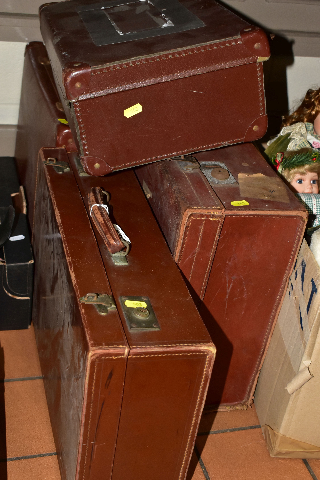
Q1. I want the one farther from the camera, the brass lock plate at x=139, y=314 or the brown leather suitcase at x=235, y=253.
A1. The brown leather suitcase

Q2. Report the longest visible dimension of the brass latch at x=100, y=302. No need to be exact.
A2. 0.05 m

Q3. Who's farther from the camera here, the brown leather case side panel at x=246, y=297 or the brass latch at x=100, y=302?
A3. The brown leather case side panel

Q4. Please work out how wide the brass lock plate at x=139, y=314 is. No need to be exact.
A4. 0.04 m

